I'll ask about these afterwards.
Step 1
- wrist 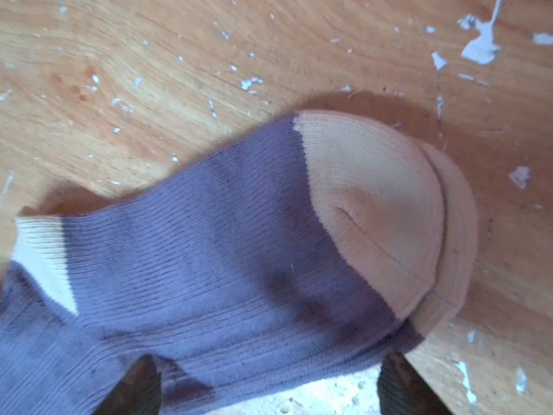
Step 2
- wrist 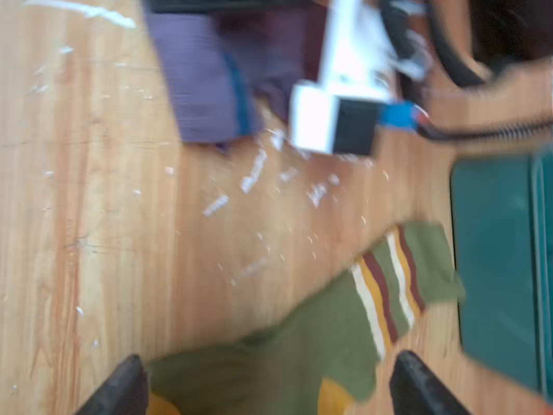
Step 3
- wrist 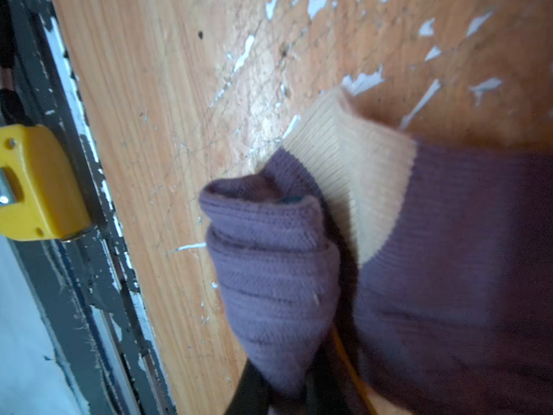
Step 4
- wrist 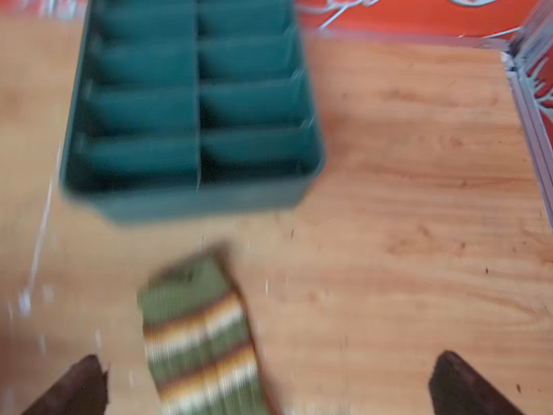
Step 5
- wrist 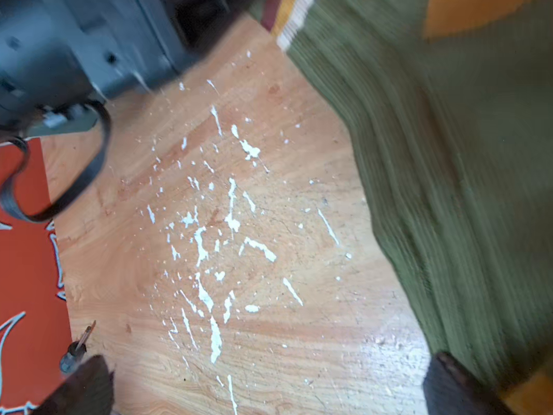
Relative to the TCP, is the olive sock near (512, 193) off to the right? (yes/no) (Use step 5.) Yes
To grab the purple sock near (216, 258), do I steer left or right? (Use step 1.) Left
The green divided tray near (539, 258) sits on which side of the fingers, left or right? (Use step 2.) Right
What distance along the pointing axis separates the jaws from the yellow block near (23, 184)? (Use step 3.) 5.0 centimeters
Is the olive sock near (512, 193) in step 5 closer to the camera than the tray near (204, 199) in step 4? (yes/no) Yes
